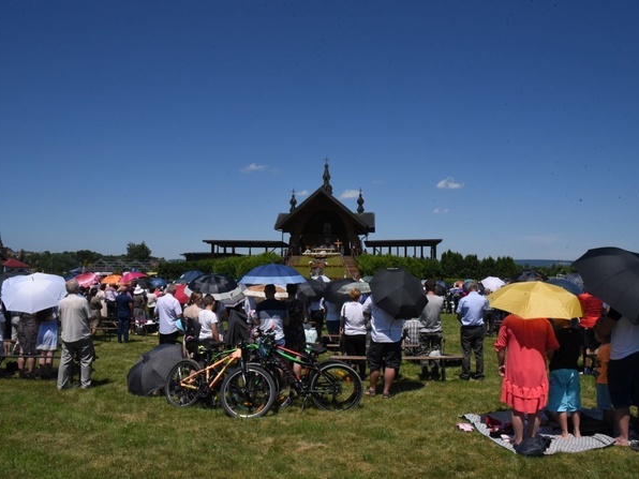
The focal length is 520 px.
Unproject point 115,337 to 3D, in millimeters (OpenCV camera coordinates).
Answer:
(-6198, 2968, 16061)

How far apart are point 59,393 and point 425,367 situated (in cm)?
636

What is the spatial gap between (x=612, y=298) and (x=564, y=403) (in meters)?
1.45

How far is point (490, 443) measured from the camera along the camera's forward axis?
19.6 ft

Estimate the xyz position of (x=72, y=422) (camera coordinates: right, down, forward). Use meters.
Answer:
(-3.23, 2.40, 6.93)

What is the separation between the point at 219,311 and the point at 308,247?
3897 cm

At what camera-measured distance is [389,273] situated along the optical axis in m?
8.34

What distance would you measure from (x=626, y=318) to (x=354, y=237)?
44.5 meters

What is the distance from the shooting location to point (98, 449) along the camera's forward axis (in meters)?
5.95

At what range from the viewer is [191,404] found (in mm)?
7544

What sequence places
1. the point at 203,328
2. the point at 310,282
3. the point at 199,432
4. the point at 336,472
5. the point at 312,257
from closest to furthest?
1. the point at 336,472
2. the point at 199,432
3. the point at 203,328
4. the point at 310,282
5. the point at 312,257

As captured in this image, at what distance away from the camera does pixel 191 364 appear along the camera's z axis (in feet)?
25.4

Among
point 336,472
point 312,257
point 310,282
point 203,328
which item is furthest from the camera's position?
point 312,257

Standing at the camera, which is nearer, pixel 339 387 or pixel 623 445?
pixel 623 445

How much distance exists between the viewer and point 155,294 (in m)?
17.5

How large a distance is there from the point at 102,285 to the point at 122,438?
1618 centimetres

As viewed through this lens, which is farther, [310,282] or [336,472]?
[310,282]

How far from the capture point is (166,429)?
6.60 metres

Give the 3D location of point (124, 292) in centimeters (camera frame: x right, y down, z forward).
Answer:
(-532, 144, 1447)

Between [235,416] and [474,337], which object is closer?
[235,416]

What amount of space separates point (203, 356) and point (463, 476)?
4607 millimetres

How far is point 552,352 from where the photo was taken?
5.59m

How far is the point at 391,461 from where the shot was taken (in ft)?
18.1
